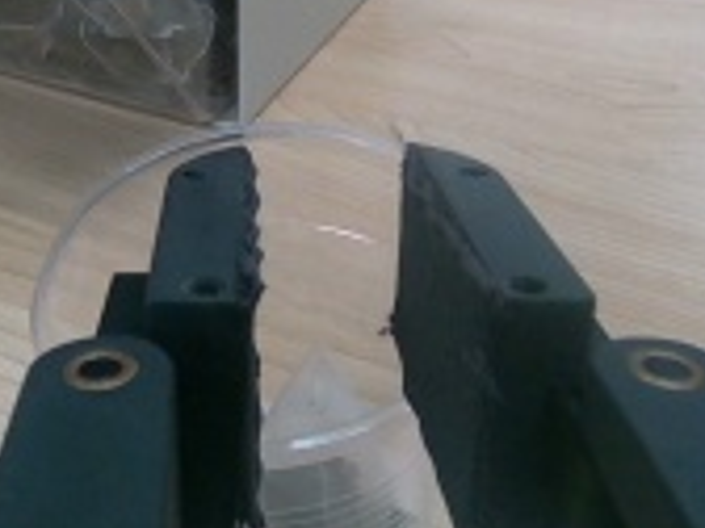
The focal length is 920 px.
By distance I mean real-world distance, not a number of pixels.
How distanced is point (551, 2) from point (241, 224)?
0.319 m

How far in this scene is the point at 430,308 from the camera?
0.094 meters

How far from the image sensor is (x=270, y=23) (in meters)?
0.316

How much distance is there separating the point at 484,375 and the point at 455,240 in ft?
0.044

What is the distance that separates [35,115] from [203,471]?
0.288 metres

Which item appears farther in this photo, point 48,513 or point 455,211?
point 455,211

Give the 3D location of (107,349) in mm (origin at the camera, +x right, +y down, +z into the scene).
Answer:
(-20, 7, 72)

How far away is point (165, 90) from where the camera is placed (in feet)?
1.002

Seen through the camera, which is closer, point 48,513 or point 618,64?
point 48,513

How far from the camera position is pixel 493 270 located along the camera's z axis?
8.0cm

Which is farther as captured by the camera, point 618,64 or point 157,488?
point 618,64

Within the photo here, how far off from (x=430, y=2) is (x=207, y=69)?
119 mm

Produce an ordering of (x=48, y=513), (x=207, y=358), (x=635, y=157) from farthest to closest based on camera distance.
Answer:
(x=635, y=157) → (x=207, y=358) → (x=48, y=513)

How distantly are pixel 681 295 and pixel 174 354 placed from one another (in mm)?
209

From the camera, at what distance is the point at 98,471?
6.0cm

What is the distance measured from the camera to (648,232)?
277 millimetres

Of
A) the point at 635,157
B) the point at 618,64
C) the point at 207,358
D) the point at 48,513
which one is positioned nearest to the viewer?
the point at 48,513

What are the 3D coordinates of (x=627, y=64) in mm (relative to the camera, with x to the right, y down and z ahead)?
(99, -73, 340)

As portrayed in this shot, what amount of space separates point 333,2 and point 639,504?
1.044 ft

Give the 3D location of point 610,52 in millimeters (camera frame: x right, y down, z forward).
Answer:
(95, -80, 347)

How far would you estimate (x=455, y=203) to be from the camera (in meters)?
0.092

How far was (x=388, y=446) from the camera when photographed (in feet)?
0.390

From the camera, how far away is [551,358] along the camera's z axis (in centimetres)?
7.8
